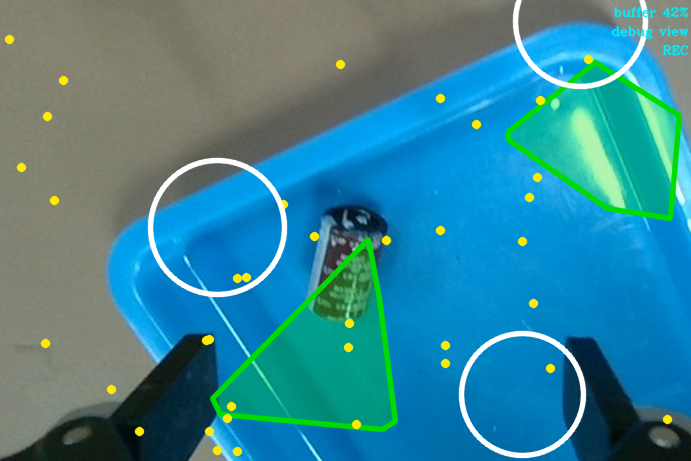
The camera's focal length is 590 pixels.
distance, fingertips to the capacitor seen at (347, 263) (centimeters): 9.9
